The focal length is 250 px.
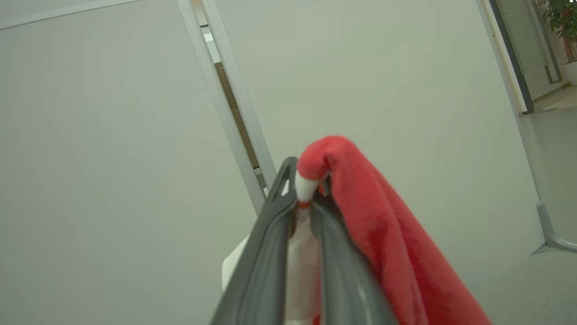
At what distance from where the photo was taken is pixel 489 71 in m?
0.862

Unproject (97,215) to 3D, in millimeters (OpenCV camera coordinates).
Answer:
(-415, 116, 535)

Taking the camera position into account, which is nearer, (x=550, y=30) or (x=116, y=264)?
(x=116, y=264)

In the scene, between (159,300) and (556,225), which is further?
(556,225)

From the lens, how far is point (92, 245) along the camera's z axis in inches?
20.90

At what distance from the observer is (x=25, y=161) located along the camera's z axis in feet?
1.636

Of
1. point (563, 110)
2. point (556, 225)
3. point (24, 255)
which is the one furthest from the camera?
point (563, 110)

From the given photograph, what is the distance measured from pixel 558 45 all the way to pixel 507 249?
4.440m

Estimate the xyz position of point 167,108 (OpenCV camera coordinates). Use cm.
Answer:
(-28.7, -12.8, 57.8)

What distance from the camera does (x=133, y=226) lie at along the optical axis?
0.554m

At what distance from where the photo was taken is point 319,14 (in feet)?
2.257

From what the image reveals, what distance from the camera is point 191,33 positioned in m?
0.592

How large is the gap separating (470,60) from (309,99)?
0.654 meters

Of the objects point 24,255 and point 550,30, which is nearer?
point 24,255

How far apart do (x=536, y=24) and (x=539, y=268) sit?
470.6 centimetres

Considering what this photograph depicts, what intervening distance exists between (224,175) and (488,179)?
895 mm

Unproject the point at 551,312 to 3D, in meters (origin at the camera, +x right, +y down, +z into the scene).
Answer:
(0.451, 0.260, 0.387)

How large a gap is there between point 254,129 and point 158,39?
1.029ft

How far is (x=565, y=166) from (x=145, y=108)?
95.90 inches

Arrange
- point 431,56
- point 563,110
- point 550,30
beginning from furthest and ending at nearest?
point 550,30 → point 563,110 → point 431,56

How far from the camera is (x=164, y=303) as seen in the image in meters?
0.565

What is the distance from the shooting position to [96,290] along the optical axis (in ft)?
1.738

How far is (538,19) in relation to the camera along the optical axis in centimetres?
322.4
